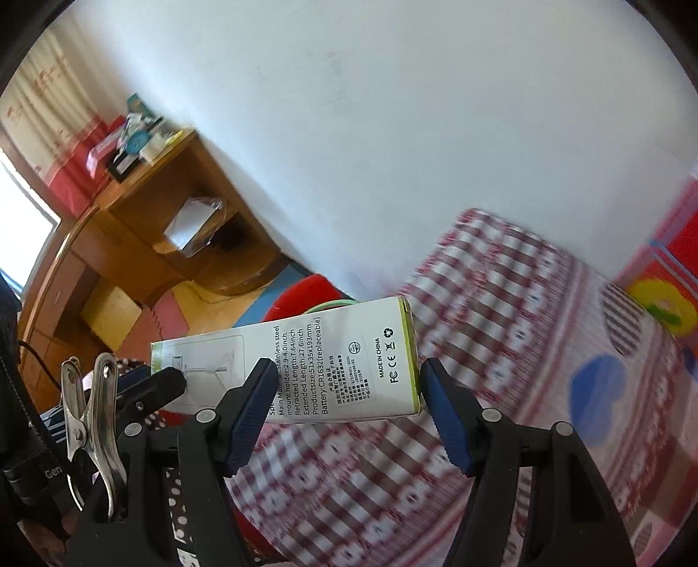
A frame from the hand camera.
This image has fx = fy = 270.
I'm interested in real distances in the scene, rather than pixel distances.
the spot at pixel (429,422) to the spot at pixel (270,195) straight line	27.5 inches
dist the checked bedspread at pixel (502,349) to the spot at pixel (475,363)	1.1 inches
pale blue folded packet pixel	no pale blue folded packet visible
